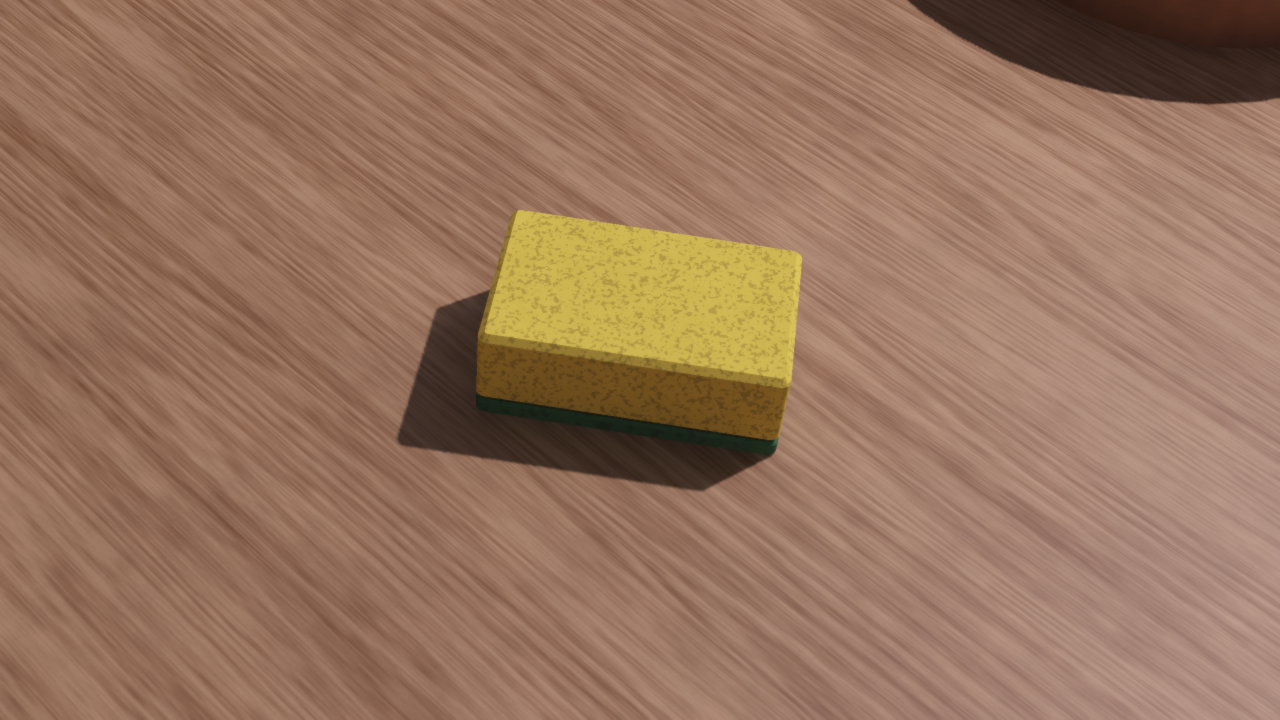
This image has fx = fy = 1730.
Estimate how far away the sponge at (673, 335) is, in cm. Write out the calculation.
Physical span ≈ 9.5 cm
Opposite edges: (485, 307), (792, 354)
Span in pixels = √((792 - 485)² + (354 - 307)²) = 311 px
Depth = focal length · physical span / span in pixels = 1730 · 9.5 / 311 = 52.8 cm
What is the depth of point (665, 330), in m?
0.527
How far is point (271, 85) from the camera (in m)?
0.648
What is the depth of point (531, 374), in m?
0.527
